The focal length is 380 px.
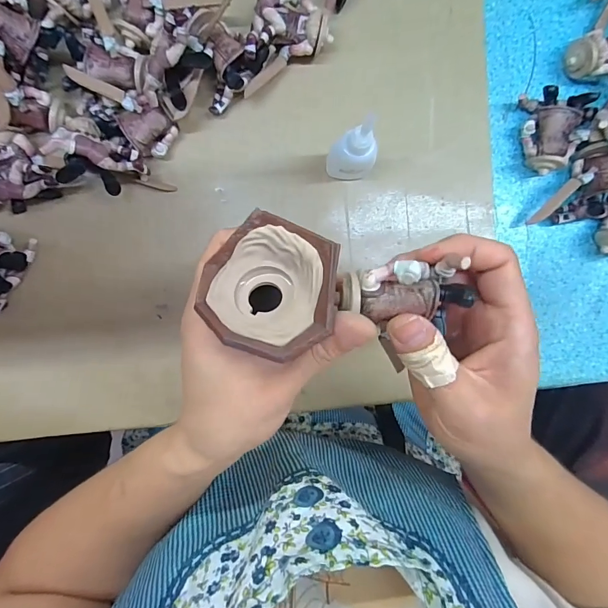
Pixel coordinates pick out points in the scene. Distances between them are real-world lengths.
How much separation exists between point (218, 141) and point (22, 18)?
0.463ft

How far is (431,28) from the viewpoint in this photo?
29.3 cm

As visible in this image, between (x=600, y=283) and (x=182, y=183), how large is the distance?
0.353 m

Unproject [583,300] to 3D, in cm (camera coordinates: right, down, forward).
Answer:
(23.3, -0.4, 32.1)

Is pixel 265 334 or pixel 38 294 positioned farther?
pixel 38 294

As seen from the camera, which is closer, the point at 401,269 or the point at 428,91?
the point at 401,269

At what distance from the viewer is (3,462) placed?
13.06 inches

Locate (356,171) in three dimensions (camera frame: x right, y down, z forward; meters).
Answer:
(0.040, -0.100, 0.282)

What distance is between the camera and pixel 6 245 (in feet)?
0.906

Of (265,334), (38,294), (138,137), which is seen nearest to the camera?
(265,334)

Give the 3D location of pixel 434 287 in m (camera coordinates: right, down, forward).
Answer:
(0.059, -0.008, 0.174)

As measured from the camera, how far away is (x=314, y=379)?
12.36 inches

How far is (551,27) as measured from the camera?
29.9 centimetres

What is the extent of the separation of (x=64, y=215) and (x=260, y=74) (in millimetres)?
186

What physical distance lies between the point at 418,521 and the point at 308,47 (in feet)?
1.089

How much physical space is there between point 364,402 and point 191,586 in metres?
0.173

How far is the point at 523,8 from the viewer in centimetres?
29.6

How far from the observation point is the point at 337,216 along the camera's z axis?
0.983ft

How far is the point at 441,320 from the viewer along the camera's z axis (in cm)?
19.1

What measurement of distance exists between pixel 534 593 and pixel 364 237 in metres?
0.245

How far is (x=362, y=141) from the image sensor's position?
0.769 ft

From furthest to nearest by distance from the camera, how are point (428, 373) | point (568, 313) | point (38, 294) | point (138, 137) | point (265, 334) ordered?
point (568, 313) > point (38, 294) > point (138, 137) > point (428, 373) > point (265, 334)
